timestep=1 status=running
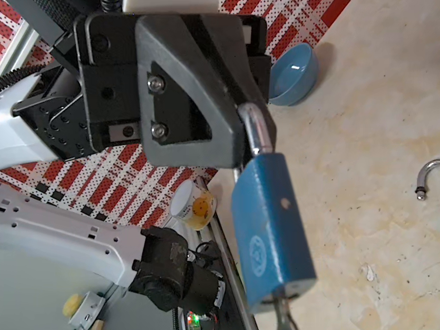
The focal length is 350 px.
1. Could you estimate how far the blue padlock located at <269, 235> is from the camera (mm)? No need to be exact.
94
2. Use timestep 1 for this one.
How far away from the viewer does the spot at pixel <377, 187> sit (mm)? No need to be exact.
415
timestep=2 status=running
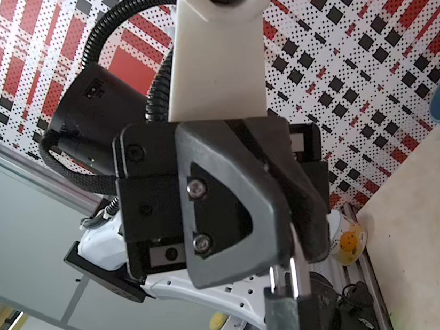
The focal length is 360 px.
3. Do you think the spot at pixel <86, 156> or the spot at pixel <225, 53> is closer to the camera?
spot at pixel <225, 53>
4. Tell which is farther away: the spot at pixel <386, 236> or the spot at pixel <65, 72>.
spot at pixel <65, 72>
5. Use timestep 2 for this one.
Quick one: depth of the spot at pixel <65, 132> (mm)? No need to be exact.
231
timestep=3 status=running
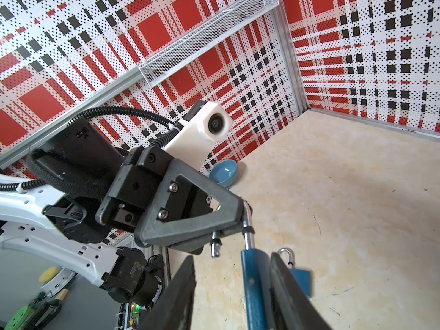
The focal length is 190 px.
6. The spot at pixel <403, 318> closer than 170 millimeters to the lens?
no
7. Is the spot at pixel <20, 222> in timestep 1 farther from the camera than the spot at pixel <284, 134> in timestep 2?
yes
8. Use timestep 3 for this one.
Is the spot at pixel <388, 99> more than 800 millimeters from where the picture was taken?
no
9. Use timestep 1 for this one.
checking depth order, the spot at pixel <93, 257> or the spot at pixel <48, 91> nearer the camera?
spot at pixel <48, 91>
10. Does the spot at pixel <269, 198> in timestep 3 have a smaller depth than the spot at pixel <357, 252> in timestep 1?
no
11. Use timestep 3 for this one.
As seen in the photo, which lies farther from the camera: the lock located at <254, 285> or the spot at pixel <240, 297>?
spot at pixel <240, 297>
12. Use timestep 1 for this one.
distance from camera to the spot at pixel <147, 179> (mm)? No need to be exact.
800
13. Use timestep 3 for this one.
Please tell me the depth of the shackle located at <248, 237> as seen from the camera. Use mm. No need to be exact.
106
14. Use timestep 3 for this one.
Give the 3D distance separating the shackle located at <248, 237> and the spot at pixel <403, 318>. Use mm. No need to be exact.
331
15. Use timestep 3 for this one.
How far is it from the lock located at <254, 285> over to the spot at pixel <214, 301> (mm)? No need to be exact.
395
